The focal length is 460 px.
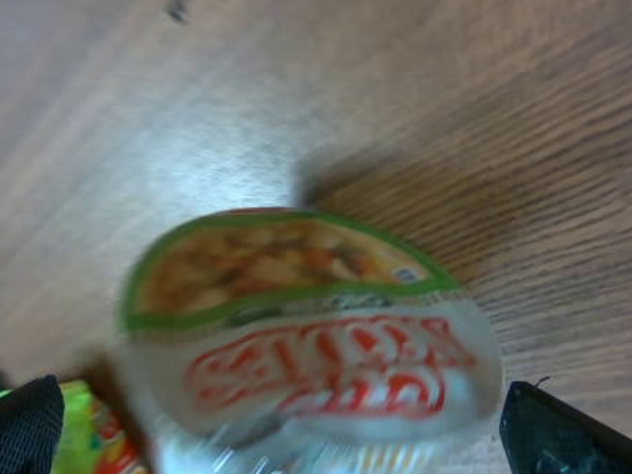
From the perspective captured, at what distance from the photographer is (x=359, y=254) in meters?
0.133

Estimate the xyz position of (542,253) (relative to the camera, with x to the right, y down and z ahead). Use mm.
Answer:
(65, 5, 137)

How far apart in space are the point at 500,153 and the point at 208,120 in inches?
4.02

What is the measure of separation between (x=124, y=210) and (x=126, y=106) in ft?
0.156

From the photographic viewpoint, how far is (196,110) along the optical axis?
171 mm

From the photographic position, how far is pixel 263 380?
0.300 ft

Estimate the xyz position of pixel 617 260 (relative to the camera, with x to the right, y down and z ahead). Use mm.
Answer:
(82, 6, 130)

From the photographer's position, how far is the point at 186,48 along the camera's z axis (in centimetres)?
16.5

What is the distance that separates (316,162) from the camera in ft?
0.517

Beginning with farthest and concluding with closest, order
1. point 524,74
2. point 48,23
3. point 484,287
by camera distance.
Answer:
point 48,23 > point 484,287 > point 524,74

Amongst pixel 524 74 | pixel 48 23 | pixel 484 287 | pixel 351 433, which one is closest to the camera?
pixel 351 433

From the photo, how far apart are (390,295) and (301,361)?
0.034 m

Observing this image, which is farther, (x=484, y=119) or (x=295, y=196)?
(x=295, y=196)

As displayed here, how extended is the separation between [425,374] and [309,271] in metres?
0.039

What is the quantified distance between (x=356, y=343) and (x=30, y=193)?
21.0 centimetres

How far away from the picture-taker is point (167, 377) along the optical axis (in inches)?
3.58

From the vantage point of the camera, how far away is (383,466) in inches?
3.66

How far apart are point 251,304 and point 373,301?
0.100 ft

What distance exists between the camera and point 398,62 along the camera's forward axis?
137 mm

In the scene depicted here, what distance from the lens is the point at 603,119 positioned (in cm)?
12.1

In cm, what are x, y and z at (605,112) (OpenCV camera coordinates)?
(7.3, -3.2, 12.1)

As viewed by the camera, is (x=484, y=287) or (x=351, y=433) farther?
(x=484, y=287)
